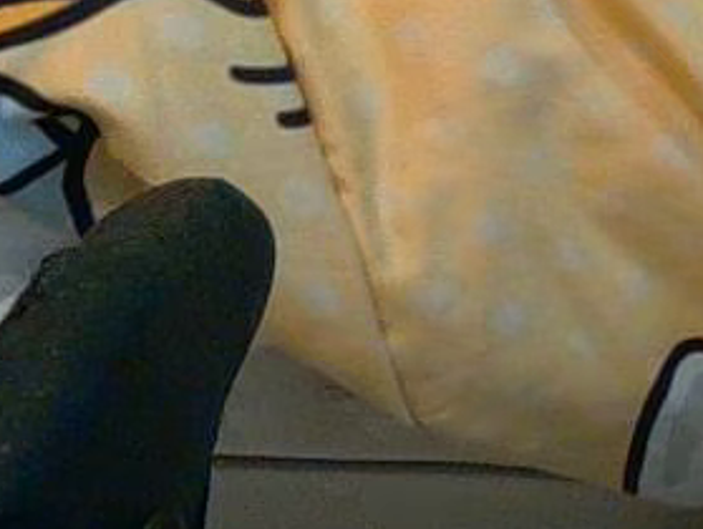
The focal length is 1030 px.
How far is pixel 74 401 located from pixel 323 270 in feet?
0.757

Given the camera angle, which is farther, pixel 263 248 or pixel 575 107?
pixel 575 107

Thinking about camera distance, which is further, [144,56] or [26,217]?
[26,217]

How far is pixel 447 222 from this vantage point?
29.7 centimetres

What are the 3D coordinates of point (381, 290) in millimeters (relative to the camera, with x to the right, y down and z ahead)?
(10, 8, 303)

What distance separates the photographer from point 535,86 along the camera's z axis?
0.972ft

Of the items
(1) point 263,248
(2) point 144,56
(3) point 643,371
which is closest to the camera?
(1) point 263,248

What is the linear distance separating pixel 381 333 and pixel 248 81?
8.4 cm

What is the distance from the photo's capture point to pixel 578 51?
29.9cm

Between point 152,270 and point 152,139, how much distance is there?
0.676 ft

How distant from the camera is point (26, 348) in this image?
7.1cm

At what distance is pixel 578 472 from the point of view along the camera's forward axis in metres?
0.382

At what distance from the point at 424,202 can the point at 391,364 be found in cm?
5.3

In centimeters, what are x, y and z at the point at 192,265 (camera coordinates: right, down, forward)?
(-1.3, 0.0, 8.7)

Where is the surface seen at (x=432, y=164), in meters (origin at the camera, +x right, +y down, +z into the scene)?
(0.024, -0.028, 0.294)

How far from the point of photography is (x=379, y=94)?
292mm

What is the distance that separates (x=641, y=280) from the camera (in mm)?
313

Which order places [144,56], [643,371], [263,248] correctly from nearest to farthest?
[263,248]
[144,56]
[643,371]

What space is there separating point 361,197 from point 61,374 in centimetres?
22.8

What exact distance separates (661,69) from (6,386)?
0.875 feet

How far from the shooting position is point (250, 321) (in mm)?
103

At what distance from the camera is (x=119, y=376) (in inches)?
2.86
